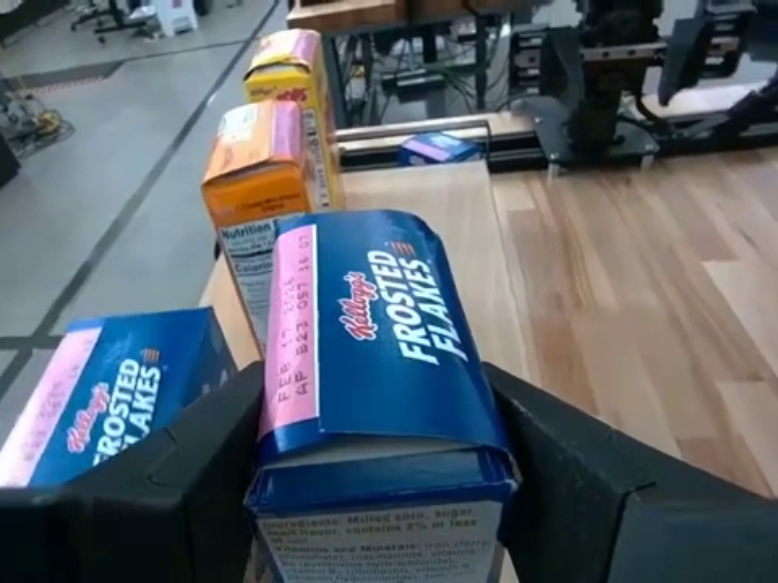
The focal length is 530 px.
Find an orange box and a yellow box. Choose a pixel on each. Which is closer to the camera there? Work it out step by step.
Orange box: pixel (258, 178), depth ≈ 20.0 cm
Yellow box: pixel (287, 67), depth ≈ 29.3 cm
Compare the depths: 20.0 < 29.3
Closer to the camera: orange box
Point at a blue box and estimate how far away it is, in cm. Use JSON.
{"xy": [136, 363], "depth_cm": 13.2}
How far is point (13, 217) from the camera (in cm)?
276.0
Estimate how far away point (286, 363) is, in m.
0.088
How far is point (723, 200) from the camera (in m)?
0.563
